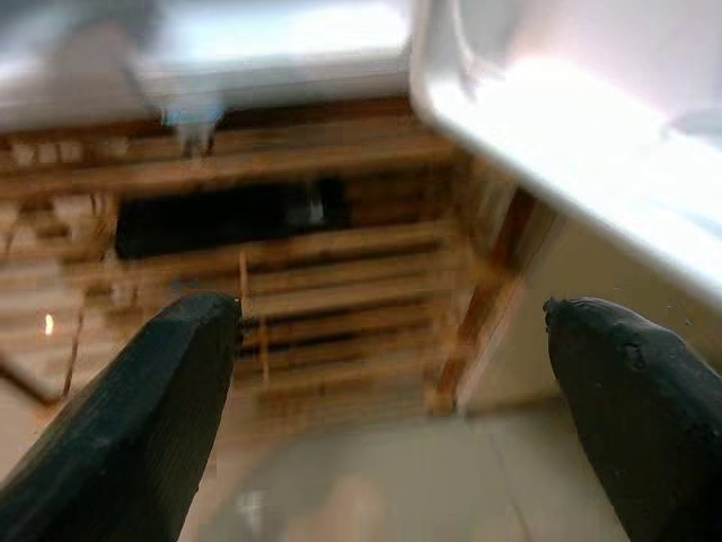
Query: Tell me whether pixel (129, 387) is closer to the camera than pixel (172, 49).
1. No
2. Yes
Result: 2
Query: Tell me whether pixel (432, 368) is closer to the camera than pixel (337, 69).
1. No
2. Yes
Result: 1
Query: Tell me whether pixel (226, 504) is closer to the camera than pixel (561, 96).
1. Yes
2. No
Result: 2
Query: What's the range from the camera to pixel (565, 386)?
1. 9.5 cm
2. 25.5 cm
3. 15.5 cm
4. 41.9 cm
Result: 1
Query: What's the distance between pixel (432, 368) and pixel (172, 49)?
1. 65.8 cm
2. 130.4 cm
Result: 1
